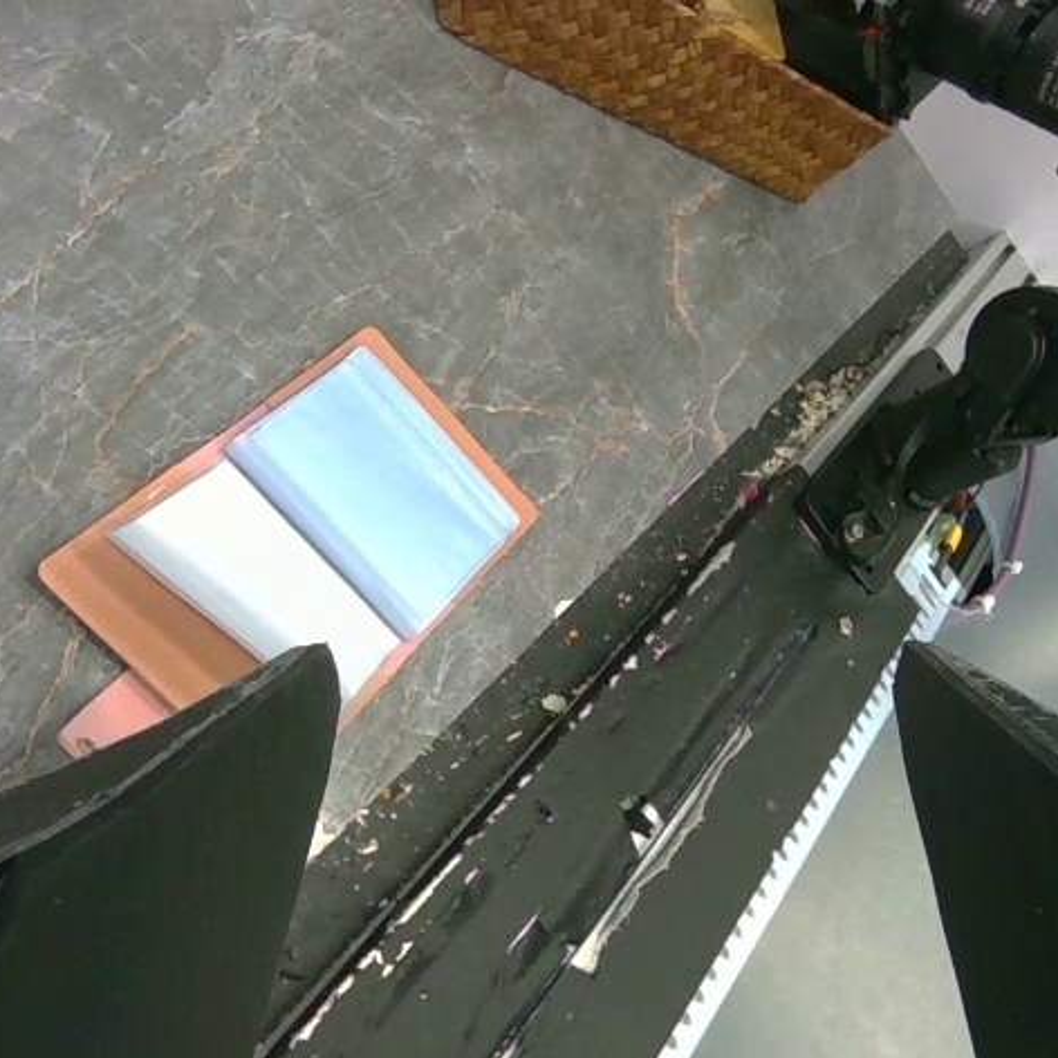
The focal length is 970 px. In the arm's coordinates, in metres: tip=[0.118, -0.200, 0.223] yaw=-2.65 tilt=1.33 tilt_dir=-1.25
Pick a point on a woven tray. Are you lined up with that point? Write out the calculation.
Woven tray: pixel (642, 57)
Where the gripper would land, going straight down: (244, 815)
Error right in the picture ~ 0.130 m
Error up in the picture ~ 0.381 m
Picture right, in the arm's axes = (cos(yaw), sin(yaw)) = (cos(-2.65), sin(-2.65)) = (-0.882, -0.472)
Picture up, in the arm's axes = (-sin(yaw), cos(yaw)) = (0.472, -0.882)
Move = error right * picture right + error up * picture up = 0.130 * (-0.882, -0.472) + 0.381 * (0.472, -0.882) = (0.065, -0.397) m
New position = tip + move = (0.118, -0.200) + (0.065, -0.397) = (0.183, -0.597) m
Distance to move = sqrt(0.065**2 + (-0.397)**2) = 0.402 m
Lined up (within 0.02 m)? 0.402 >= 0.02, so no
